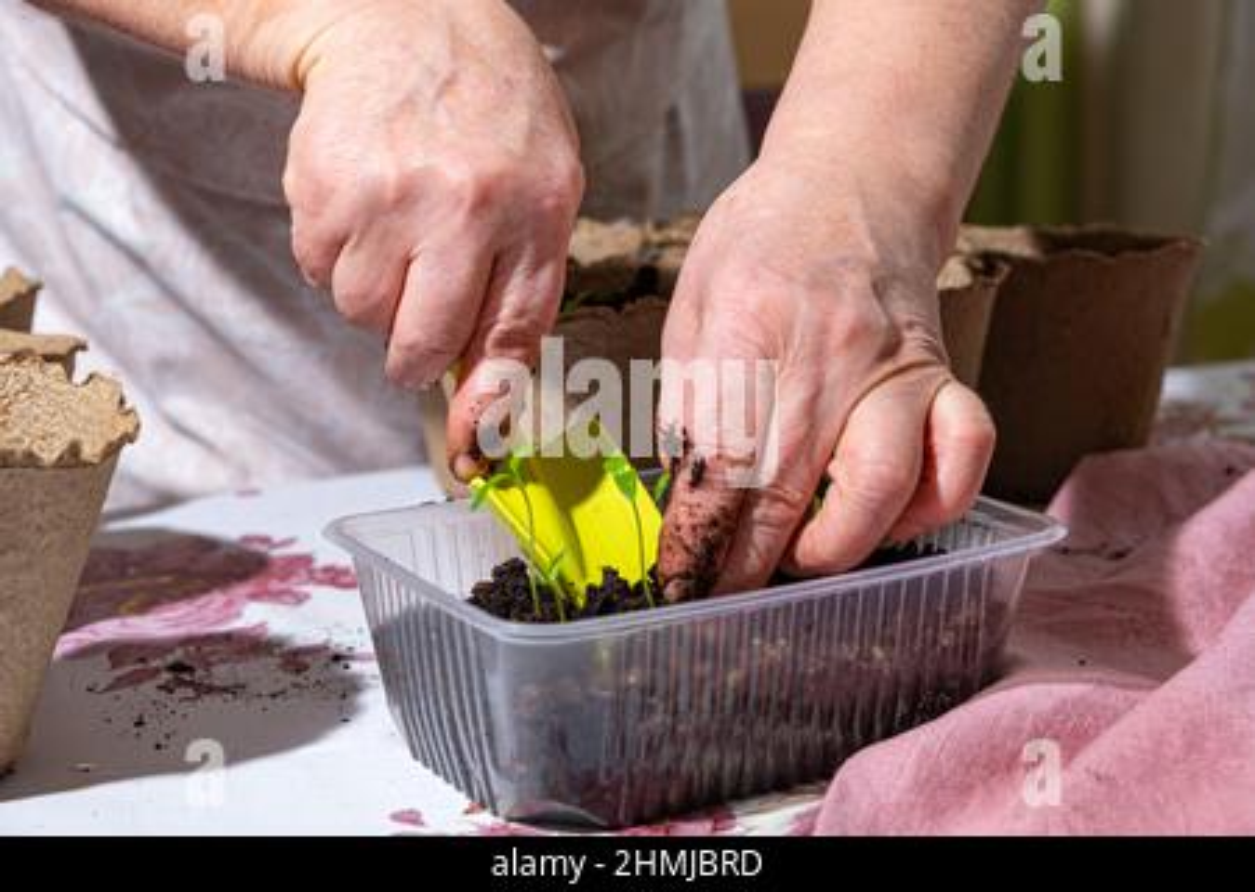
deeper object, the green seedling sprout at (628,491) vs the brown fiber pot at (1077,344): brown fiber pot
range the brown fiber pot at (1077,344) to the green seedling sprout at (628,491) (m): 0.280
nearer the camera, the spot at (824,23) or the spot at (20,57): spot at (824,23)
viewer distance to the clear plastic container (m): 0.721
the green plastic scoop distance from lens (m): 0.794
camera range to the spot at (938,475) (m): 0.759
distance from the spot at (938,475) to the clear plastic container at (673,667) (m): 0.093
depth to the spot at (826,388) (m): 0.753
